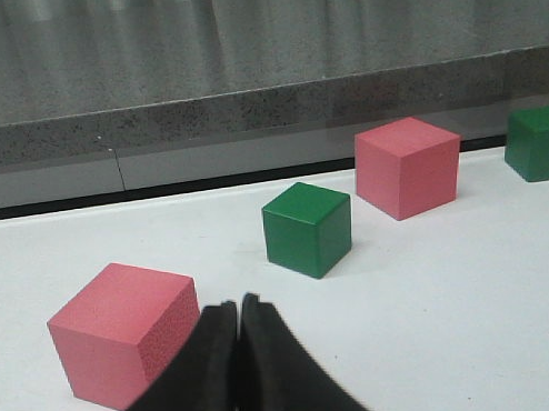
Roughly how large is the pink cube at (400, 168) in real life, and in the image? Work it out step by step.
Real size ~ 8.2 cm
Edge pixels: (356, 168), (457, 168)
Size in the image = 457 - 356 = 101 px
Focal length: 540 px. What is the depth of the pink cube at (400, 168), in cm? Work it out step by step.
Depth = focal length * real size / size in the image = 540 * 8.2 / 101 = 43.8 cm
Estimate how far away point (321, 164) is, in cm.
55.3
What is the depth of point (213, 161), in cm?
54.3
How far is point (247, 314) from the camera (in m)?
0.114
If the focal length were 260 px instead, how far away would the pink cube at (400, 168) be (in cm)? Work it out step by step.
Depth = focal length * real size / size in the image = 260 * 8.2 / 101 = 21.1 cm
